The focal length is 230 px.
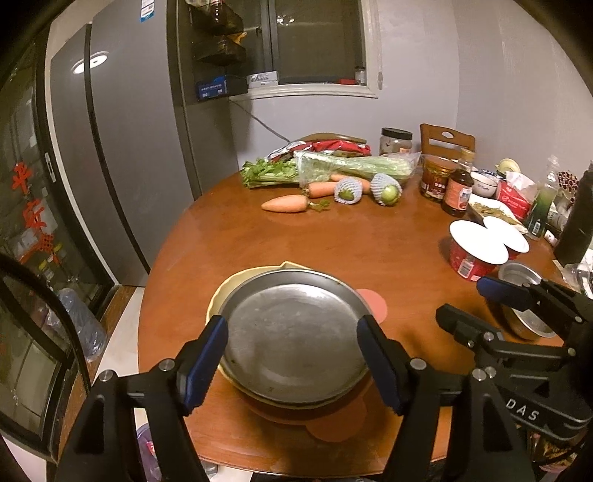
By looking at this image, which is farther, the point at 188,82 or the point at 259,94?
the point at 259,94

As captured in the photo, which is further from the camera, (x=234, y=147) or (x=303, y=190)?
(x=234, y=147)

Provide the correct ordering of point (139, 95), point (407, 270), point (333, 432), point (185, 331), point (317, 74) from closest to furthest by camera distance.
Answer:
point (333, 432), point (185, 331), point (407, 270), point (139, 95), point (317, 74)

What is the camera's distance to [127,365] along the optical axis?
86.9cm

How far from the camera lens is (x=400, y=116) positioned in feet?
3.774

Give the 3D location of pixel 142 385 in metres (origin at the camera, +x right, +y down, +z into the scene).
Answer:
(-0.059, 0.049, 0.063)

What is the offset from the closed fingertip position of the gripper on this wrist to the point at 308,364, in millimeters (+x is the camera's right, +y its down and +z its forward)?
(12, 54, 45)

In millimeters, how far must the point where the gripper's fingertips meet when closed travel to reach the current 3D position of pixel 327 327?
87

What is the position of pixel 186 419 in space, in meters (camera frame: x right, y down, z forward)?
(-0.101, 0.150, 0.156)

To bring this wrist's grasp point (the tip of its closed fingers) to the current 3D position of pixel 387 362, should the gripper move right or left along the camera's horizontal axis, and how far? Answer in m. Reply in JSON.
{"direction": "right", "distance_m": 0.037}

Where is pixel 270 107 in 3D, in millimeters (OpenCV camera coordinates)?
(-152, -939, 1176)

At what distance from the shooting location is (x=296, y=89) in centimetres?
109.6

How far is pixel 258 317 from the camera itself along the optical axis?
21.2 cm

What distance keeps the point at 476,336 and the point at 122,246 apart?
4.887 feet

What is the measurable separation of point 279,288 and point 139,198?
39.29 inches

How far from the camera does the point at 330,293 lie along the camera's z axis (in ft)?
0.759

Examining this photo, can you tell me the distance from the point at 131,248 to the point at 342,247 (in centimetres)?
125.8

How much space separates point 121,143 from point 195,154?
1.207 feet

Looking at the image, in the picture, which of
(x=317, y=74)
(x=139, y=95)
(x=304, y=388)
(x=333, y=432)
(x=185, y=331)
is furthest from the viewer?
(x=317, y=74)

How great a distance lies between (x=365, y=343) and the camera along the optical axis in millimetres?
103

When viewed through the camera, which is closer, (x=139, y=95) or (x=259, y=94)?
(x=139, y=95)

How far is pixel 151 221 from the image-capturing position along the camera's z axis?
950 millimetres

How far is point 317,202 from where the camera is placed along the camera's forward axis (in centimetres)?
46.2

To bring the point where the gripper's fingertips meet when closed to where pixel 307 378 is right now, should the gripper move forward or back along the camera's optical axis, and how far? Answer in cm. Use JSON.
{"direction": "forward", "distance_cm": 3.5}

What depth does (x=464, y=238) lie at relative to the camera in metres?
0.267

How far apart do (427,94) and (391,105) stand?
0.948 feet

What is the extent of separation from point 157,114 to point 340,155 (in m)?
0.705
